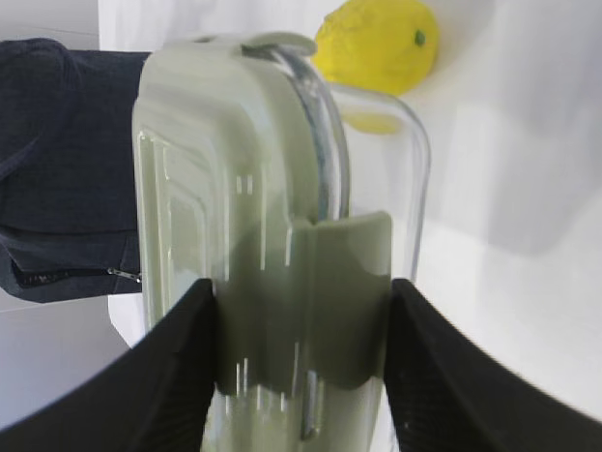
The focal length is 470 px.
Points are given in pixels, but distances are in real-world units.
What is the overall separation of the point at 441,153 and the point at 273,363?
15.7cm

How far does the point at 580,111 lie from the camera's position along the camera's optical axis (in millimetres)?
172

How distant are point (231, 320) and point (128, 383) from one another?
33mm

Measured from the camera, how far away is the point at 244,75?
0.317 feet

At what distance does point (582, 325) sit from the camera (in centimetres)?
17.6

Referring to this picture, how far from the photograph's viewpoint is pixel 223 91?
102 millimetres

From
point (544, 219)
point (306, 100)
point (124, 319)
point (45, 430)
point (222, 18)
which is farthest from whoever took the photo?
point (124, 319)

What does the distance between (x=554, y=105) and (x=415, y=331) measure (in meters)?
0.133

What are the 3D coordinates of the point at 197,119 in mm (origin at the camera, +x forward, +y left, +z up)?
(108, 24, 24)

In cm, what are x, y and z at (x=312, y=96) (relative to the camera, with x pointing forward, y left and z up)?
(9.4, -0.2, 2.6)

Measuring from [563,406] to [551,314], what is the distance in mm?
132

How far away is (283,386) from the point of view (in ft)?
0.336

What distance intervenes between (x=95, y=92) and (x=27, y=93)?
56mm

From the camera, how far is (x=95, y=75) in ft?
1.384

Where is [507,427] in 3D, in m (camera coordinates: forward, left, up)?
(0.063, -0.027, -0.026)

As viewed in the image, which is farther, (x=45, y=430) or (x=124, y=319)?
(x=124, y=319)

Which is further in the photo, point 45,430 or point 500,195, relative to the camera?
point 500,195

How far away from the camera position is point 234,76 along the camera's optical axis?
9.9 centimetres

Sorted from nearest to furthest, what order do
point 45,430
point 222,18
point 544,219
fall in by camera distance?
point 45,430
point 544,219
point 222,18

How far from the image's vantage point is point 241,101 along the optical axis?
97 mm

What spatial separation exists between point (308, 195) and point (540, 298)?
140 millimetres

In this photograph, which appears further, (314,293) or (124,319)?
(124,319)

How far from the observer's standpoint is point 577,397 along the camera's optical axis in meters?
0.180
